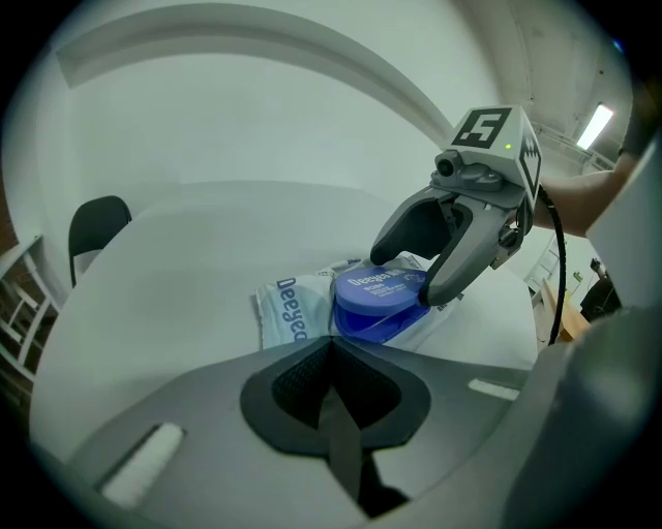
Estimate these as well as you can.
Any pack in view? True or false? True.
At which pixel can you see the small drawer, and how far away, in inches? I can't find the small drawer in this picture.
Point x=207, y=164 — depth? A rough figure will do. 19 inches.
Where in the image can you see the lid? x=378, y=294
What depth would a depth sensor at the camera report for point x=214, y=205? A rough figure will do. 13 inches.
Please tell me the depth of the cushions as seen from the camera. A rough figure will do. I don't see the cushions anywhere in the frame.
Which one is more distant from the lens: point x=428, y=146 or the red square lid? I don't see the red square lid anywhere in the frame.
